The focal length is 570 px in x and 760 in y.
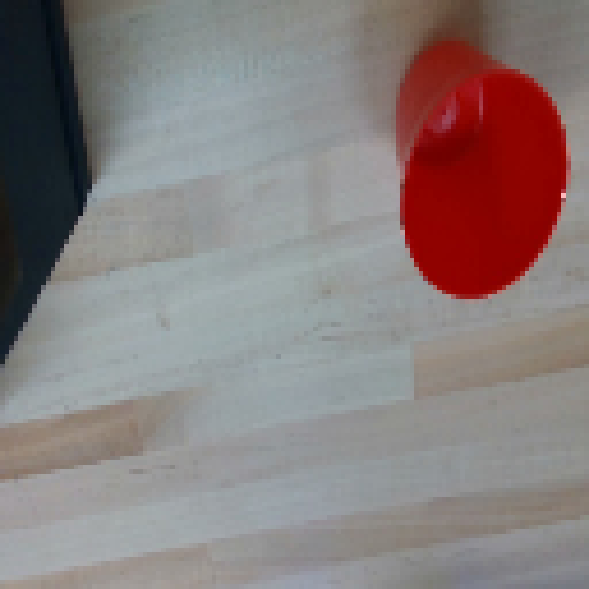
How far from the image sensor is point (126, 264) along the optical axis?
36.2 centimetres

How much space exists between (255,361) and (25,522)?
8.15 inches

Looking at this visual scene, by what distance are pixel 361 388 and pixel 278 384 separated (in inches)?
2.31

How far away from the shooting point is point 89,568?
1.493 ft

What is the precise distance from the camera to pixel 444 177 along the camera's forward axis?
0.326 meters

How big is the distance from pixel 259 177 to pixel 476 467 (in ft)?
0.764

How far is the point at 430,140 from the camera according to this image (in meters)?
0.340

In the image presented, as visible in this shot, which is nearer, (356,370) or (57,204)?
(57,204)

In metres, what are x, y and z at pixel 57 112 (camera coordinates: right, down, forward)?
(-0.122, -0.069, 0.295)

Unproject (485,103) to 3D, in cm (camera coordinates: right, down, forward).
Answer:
(10.9, -8.2, 33.0)

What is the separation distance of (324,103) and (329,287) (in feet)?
0.296

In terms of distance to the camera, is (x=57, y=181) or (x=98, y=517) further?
(x=98, y=517)

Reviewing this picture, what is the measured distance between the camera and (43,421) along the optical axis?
0.404m

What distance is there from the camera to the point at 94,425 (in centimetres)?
40.6

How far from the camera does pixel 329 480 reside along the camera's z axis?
431 millimetres

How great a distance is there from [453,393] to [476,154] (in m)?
0.137

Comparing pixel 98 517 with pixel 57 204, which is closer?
pixel 57 204

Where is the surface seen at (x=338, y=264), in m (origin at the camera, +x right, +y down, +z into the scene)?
(0.028, -0.014, 0.366)

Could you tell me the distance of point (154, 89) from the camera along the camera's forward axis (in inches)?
12.80

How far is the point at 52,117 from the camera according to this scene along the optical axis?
0.287 m

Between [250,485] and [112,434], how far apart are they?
105mm
